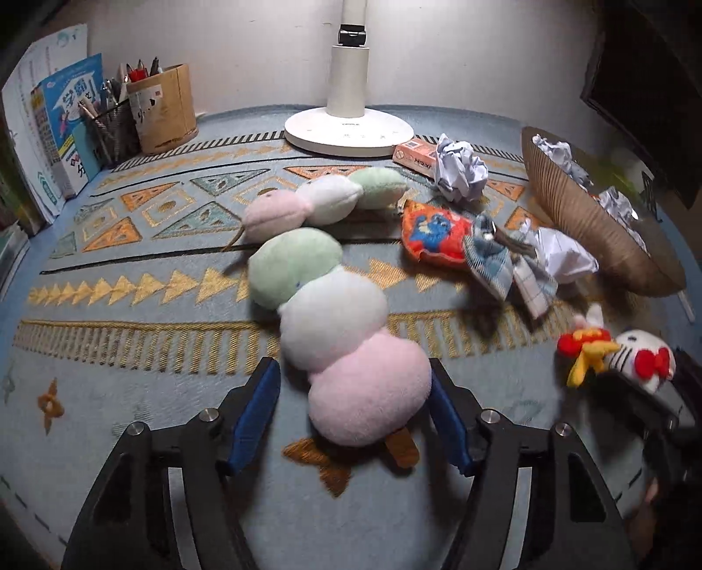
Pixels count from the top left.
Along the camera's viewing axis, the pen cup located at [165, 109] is 9.0 in out.
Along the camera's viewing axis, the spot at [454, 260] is 6.2 in out.
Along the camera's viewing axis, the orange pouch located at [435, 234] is 6.4 in out.
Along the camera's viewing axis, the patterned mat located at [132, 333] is 5.0 in out.
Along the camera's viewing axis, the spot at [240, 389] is 3.5 in out.
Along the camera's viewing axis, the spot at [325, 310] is 4.3 in out.
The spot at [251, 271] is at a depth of 5.1 in.
